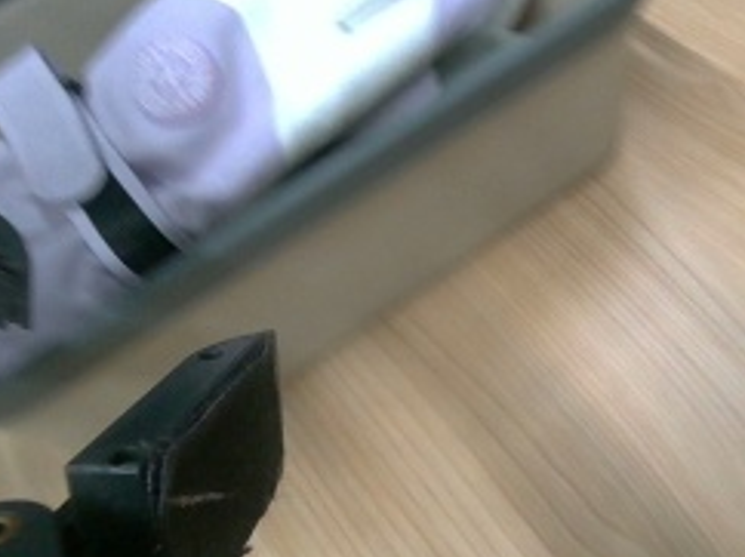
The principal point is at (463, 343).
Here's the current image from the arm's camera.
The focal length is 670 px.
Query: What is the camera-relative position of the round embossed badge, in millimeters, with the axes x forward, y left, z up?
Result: 230, 99, 88
